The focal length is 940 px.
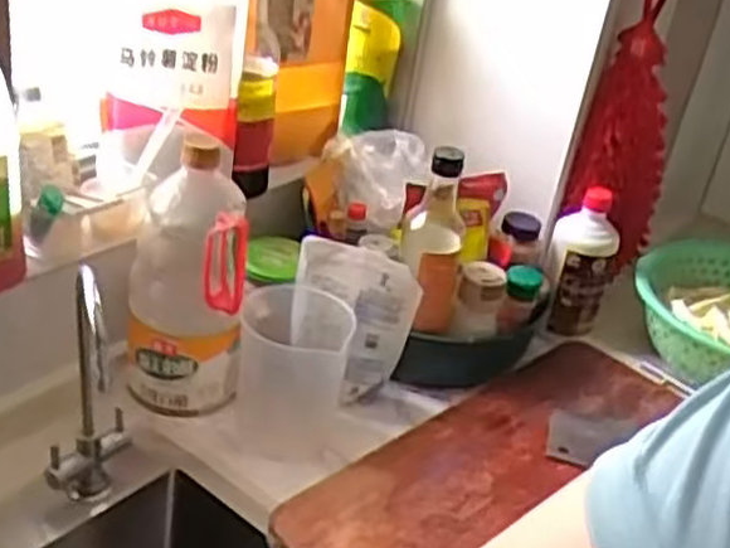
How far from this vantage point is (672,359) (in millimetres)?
1109

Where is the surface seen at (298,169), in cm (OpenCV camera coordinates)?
(-8.3, -13.1, 117.4)

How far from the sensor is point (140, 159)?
999 millimetres

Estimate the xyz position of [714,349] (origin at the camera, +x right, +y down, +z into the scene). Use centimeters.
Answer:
(37.8, 8.2, 103.9)

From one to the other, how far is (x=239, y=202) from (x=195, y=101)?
17.8 cm

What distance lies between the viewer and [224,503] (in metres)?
0.868

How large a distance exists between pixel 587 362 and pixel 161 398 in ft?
1.613

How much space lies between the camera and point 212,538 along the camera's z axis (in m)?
0.885

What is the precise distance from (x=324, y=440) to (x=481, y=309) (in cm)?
21.9

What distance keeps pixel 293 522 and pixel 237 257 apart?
25.5 centimetres

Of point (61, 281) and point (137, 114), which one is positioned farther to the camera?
point (137, 114)

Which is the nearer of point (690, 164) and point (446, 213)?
point (446, 213)

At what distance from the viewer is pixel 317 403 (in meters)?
0.988

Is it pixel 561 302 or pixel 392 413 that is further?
pixel 561 302

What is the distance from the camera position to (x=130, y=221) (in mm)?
912

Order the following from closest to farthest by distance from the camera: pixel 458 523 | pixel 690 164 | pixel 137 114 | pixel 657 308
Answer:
1. pixel 458 523
2. pixel 137 114
3. pixel 657 308
4. pixel 690 164

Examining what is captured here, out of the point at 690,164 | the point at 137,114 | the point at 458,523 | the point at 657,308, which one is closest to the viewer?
the point at 458,523

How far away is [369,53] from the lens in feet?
4.000

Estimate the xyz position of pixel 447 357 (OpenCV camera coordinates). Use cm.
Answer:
(8.9, 9.0, 102.4)

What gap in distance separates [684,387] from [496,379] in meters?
0.222

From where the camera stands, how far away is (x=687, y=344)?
1072 mm

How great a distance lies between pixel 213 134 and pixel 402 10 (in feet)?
0.997

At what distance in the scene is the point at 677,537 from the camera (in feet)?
0.810
